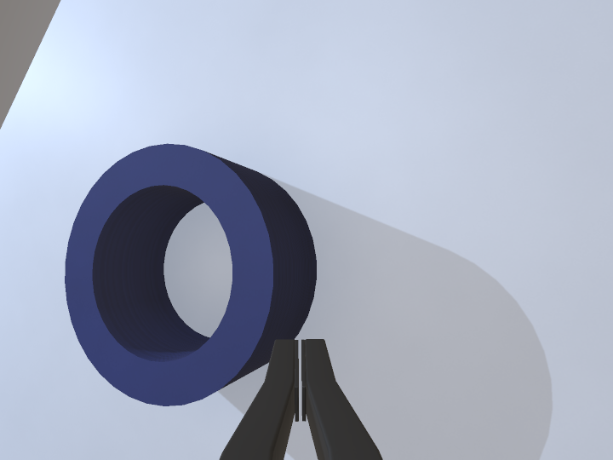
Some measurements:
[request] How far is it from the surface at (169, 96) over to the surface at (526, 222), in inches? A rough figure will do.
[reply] About 8 in, straight-line.
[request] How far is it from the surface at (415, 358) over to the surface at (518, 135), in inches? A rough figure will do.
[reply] About 4 in, straight-line.
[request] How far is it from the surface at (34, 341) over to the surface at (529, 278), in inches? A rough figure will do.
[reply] About 12 in, straight-line.
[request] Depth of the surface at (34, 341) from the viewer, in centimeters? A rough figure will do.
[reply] Depth: 27 cm.
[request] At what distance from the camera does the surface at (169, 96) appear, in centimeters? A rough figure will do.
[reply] The camera is 24 cm from the surface at (169, 96).
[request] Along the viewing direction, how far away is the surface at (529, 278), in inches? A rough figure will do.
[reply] 6 in.
